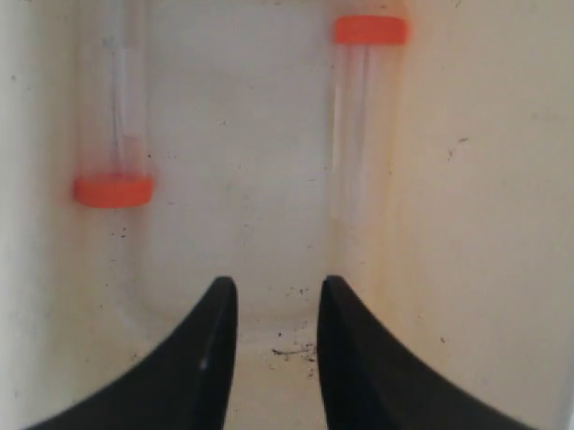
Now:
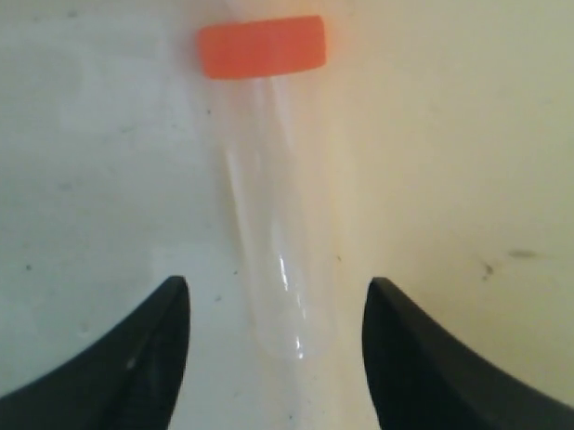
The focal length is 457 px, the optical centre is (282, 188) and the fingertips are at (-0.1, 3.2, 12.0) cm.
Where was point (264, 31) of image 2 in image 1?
[370, 21]
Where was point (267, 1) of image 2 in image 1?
[379, 10]
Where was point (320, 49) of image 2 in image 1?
[402, 36]
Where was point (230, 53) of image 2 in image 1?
[348, 28]
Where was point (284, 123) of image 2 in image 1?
[374, 73]
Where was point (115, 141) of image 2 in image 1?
[281, 71]
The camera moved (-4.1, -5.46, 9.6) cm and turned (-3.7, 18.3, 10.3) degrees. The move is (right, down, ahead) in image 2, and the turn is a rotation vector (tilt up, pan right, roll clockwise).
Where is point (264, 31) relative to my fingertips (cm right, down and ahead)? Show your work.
In image 1: (370, 21)
Lens distortion: small
Corrected for the turn = (370, 21) rotated by (3.7, -18.3, -10.3) degrees = (189, -14)
Shift in x = 189 − 264 = -75 px
Pixels from centre = 189 − 282 = -93 px
Depth = (focal length × move right − pixels from centre × move ahead) / shift = (457 × (-4.1) − (-93) × 9.6) / (-75) = (-1873.7 − (-892.8)) / (-75) = -980.9 / (-75) = 13.1 cm
Right of the camera = (x − centre x) × depth / focal length = (264 − 282) × 13.1 / 457 = -0.5 cm
Down from the camera = (y − centre y) × depth / focal length = (31 − 188) × 13.1 / 457 = -4.5 cm
From the fingertips = (right, down, depth) − fingertips = (-0.5, -4.5, 13.1) − (-0.1, 3.2, 12.0) = (-0.4, -7.7, 1.1) cm
Between the fingers? no
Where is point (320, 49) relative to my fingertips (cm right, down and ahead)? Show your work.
In image 1: (402, 36)
Lens distortion: small
Corrected for the turn = (402, 36) rotated by (3.7, -18.3, -10.3) degrees = (223, 0)
Shift in x = 223 − 320 = -97 px
Pixels from centre = 223 − 282 = -59 px
Depth = (focal length × move right − pixels from centre × move ahead) / shift = (457 × (-4.1) − (-59) × 9.6) / (-97) = (-1873.7 − (-566.4)) / (-97) = -1307.3 / (-97) = 13.5 cm
Right of the camera = (x − centre x) × depth / focal length = (320 − 282) × 13.5 / 457 = 1.1 cm
Down from the camera = (y − centre y) × depth / focal length = (49 − 188) × 13.5 / 457 = -4.1 cm
From the fingertips = (right, down, depth) − fingertips = (1.1, -4.1, 13.5) − (-0.1, 3.2, 12.0) = (1.2, -7.3, 1.5) cm
Between the fingers? no
